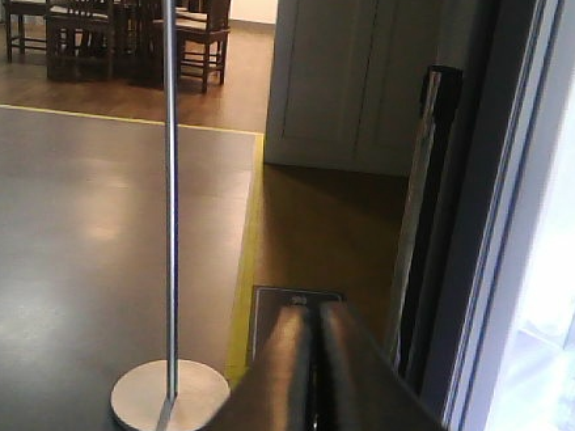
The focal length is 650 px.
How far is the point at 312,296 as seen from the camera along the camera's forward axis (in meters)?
2.12

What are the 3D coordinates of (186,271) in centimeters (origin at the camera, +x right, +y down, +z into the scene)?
(-33.7, 18.7, 219.4)

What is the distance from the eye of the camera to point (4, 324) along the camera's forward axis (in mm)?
1799

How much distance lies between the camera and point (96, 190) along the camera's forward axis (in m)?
2.74

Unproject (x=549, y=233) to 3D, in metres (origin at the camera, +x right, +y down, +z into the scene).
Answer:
(0.301, 0.021, 0.743)

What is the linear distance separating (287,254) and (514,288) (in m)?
1.74

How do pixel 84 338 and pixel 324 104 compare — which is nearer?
pixel 84 338

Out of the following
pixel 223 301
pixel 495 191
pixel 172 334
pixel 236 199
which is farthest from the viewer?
pixel 236 199

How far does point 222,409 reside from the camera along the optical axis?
8.2 centimetres

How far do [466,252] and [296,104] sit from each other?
270.4cm

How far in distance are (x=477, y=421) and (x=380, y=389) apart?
71.2 cm

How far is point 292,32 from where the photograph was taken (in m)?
3.18

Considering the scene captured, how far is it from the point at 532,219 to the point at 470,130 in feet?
0.37

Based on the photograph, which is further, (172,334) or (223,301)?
(223,301)

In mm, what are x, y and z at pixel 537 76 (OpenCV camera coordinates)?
(236, -131, 604)

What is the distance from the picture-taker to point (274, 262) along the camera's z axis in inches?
91.68

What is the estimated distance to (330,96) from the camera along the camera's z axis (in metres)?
3.31

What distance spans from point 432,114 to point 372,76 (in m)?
2.10

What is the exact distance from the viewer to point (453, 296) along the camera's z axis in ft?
2.33

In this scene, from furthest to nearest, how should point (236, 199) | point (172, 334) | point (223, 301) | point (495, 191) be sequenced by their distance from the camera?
point (236, 199) > point (223, 301) > point (172, 334) > point (495, 191)

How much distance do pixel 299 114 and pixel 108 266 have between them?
151.4cm

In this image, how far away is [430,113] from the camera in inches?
48.84
